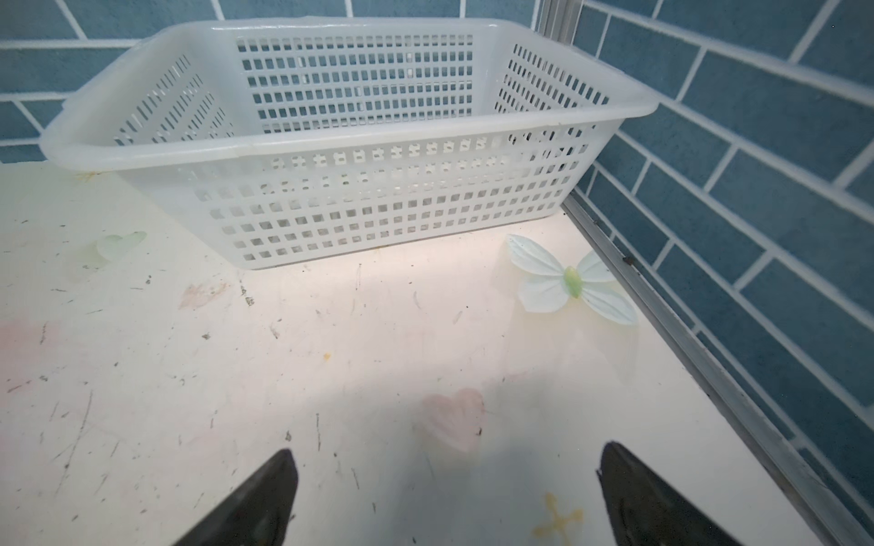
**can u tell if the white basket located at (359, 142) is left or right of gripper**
left

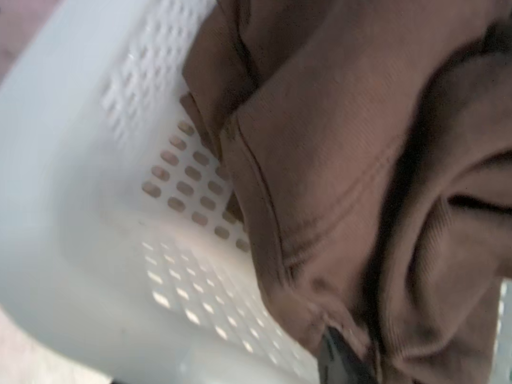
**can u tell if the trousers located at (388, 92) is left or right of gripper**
right

